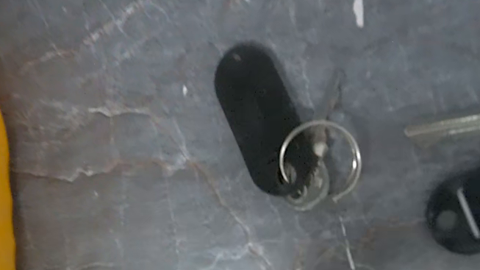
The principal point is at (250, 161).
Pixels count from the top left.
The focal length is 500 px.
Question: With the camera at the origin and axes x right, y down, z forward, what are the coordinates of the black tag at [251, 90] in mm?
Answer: (2, -21, 162)

